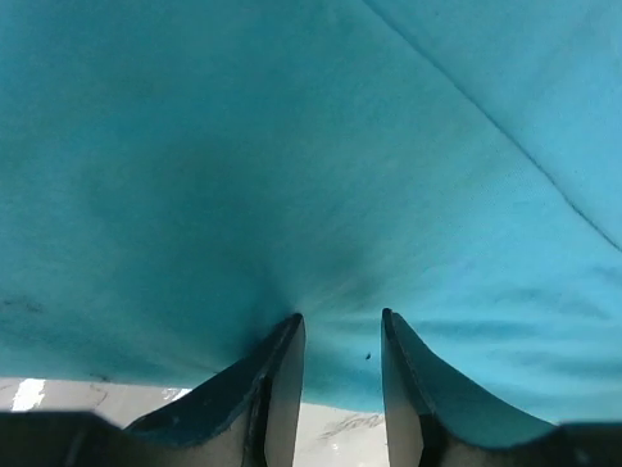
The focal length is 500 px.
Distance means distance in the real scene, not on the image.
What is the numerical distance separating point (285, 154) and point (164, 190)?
2.7 centimetres

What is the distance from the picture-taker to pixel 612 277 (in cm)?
19.0

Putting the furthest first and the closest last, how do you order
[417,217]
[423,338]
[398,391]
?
[423,338] → [417,217] → [398,391]

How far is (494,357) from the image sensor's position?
0.666ft

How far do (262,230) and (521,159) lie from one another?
0.251ft

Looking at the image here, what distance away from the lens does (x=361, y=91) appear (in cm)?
11.0

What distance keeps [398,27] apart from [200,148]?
0.047 m

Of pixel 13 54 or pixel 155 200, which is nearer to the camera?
pixel 13 54

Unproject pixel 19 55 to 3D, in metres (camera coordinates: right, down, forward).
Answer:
(-0.046, -0.028, 0.084)

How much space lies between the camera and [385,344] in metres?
0.148

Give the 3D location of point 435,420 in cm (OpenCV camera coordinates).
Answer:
(1.9, 2.8, 7.4)

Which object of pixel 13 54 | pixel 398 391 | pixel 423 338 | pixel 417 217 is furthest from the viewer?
pixel 423 338

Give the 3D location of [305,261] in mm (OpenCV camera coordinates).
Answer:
(-1, 8, 135)

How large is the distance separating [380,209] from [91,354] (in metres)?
0.081

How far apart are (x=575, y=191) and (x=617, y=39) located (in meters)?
0.048

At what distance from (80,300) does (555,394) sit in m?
0.236

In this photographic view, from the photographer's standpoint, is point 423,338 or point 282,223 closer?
point 282,223

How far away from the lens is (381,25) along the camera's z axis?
0.102 metres

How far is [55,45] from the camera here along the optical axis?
0.280 ft

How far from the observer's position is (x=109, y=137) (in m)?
0.097

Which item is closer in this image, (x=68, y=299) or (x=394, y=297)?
(x=68, y=299)

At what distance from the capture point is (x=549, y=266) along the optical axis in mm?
171

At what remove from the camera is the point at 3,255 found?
4.06 inches
